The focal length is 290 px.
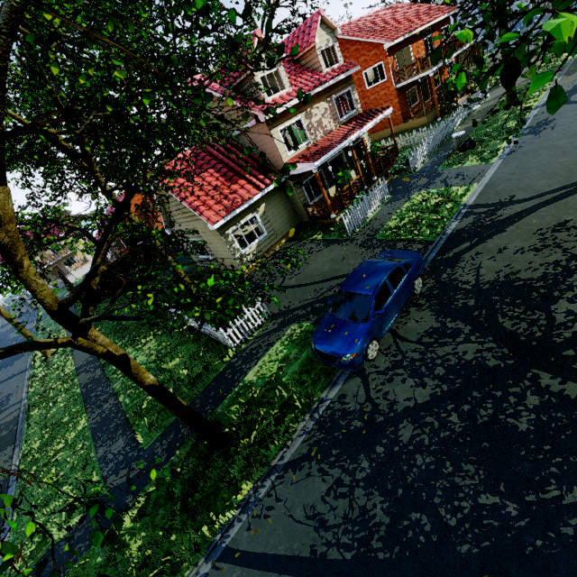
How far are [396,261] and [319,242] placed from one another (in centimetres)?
680

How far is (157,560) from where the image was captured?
6016 millimetres

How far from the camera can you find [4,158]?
13.8 ft

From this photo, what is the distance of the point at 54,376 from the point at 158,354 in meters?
8.72

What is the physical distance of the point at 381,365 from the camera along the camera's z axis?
296 inches

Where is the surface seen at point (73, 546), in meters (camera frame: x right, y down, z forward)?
(-5.39, 6.47, 7.23)

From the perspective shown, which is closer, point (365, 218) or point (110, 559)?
point (110, 559)

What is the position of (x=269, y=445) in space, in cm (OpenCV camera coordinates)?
(-47, 379, 695)

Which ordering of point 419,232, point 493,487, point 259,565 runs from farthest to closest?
point 419,232
point 259,565
point 493,487

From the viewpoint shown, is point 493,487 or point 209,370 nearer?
point 493,487

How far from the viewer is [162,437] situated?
886cm

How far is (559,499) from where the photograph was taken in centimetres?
425

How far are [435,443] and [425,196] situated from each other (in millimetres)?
11959

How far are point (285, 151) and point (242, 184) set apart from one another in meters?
2.95

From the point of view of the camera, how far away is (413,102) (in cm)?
2756

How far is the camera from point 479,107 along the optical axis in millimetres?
22234

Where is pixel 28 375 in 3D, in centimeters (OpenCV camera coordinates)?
(-1733, 580, 1922)

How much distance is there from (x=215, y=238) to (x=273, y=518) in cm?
1243

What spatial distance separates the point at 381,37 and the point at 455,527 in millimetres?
30074

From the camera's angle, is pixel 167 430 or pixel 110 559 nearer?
pixel 110 559

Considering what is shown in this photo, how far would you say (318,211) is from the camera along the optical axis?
16.2 m

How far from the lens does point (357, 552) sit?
4.79 m

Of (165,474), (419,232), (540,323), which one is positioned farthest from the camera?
(419,232)
